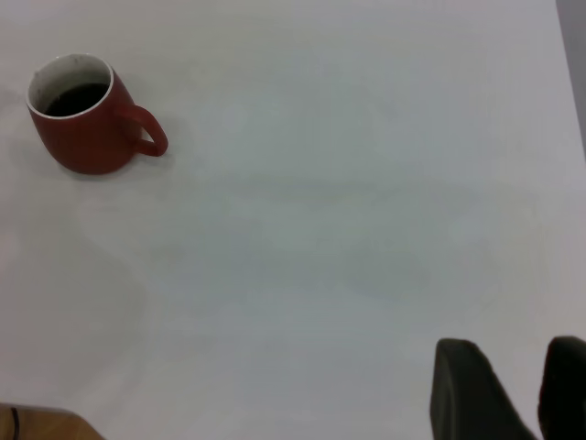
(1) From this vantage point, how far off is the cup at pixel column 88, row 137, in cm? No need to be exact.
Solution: 52 cm
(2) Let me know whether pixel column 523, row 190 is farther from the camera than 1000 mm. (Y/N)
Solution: N
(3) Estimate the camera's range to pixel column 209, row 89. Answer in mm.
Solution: 622 mm
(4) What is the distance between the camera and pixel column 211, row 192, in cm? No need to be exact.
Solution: 56 cm
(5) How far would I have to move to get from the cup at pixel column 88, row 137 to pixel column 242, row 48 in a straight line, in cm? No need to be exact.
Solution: 23 cm
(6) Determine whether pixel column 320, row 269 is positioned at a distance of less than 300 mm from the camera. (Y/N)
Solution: N
